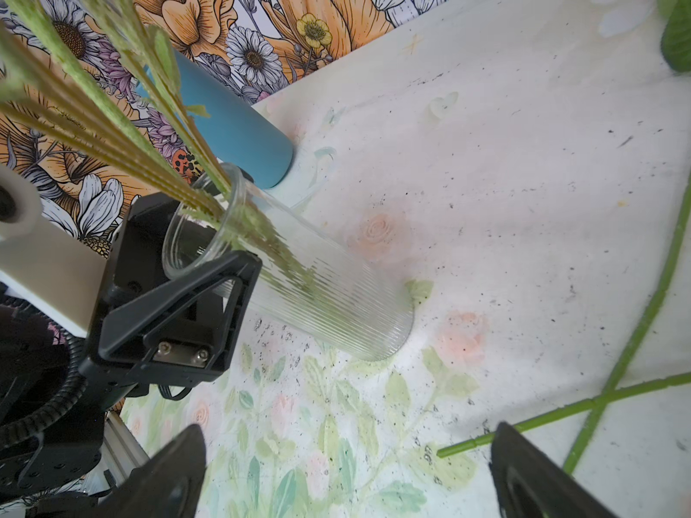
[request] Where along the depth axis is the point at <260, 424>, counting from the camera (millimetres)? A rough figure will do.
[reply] 350 mm
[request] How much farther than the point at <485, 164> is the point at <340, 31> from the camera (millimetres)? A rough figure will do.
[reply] 235 mm
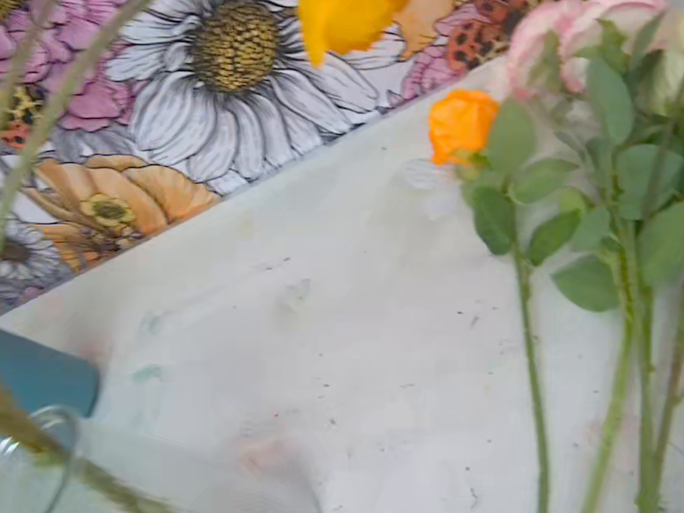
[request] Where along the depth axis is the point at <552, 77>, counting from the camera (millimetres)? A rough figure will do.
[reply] 422 mm
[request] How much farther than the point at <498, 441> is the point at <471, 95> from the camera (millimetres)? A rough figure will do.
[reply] 118 mm
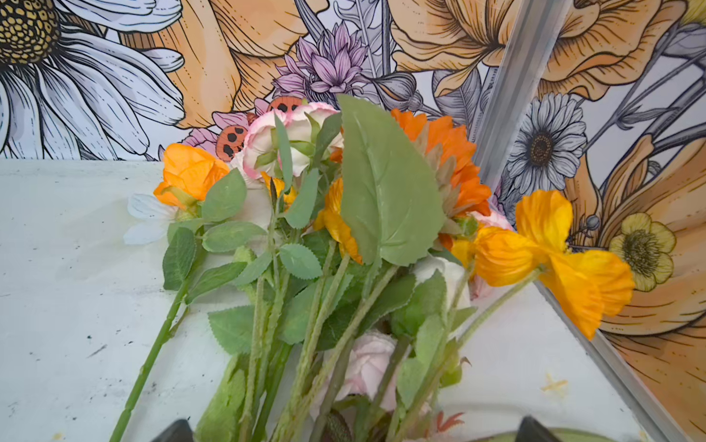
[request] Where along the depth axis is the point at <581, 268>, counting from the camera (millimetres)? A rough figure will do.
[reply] 158 mm
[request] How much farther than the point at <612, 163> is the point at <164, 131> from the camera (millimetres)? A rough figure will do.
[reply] 102 mm
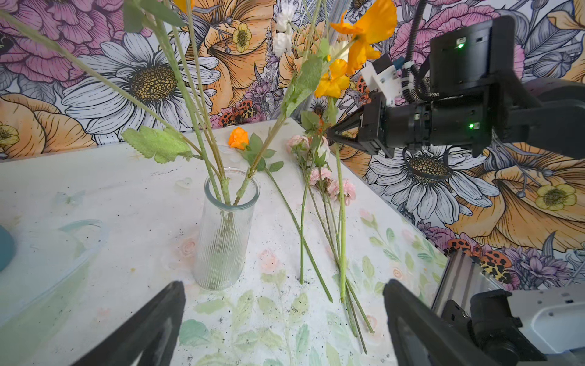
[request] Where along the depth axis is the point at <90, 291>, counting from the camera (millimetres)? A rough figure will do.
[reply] 299 mm
